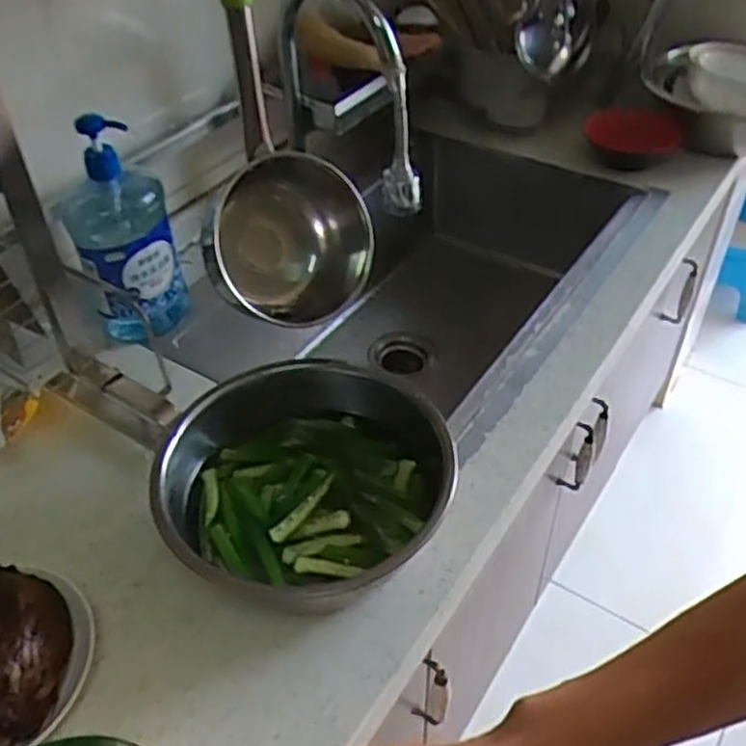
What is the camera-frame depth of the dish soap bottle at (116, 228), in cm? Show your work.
Edge pixels: (77, 118), (166, 333)
Actual span parallel to the image plane ≈ 26.5 cm
Span in the image = √((166 − 77)² + (333 − 118)²) = 233 px
Focal length ≈ 760 px
Distance from the camera = focal length × actual span ÷ span in the image = 760 × 26.5 ÷ 233 = 86.4 cm
